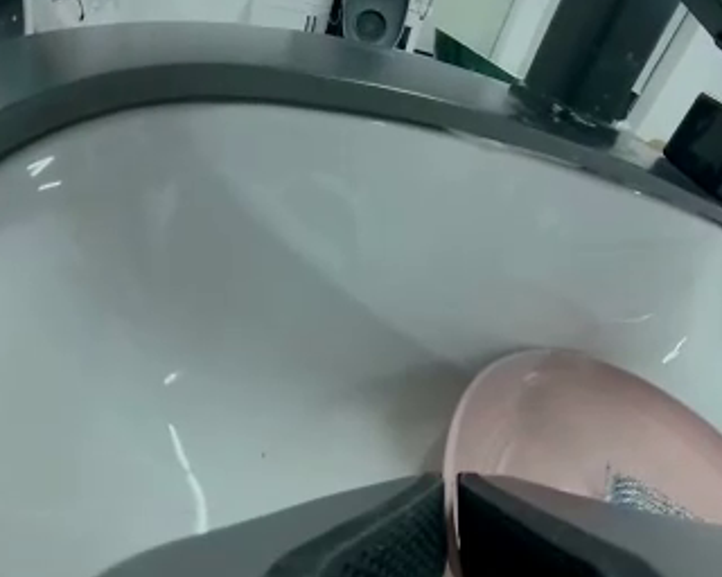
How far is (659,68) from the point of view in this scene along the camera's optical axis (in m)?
2.266

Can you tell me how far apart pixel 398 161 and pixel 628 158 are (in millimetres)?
119

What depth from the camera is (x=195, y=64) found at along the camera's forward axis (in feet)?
0.302

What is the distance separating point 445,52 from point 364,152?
233.3cm

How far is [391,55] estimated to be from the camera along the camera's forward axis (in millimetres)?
153

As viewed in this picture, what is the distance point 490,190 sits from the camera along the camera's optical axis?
131 mm

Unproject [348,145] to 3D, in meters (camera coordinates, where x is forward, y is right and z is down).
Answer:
(0.114, -0.005, -0.049)

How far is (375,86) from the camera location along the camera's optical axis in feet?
0.343

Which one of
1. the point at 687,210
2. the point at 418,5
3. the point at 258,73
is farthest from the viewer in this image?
the point at 418,5

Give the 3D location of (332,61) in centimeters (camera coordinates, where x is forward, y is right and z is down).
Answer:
(11.7, -1.4, -8.4)

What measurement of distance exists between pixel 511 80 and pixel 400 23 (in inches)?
30.39

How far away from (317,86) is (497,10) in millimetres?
3015

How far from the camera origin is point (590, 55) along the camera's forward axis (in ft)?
0.385

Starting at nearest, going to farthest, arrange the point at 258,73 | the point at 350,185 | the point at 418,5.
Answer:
the point at 258,73, the point at 350,185, the point at 418,5

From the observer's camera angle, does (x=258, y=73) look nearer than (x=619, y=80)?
Yes

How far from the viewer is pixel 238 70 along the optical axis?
0.095 m

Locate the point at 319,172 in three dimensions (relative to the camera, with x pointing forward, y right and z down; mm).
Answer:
(117, -15, -40)

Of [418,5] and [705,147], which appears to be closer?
[705,147]

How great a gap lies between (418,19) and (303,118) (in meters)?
2.246

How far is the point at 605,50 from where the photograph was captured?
113 millimetres

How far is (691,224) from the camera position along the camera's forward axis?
161 mm

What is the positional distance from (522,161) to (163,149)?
127mm

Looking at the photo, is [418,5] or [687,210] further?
[418,5]
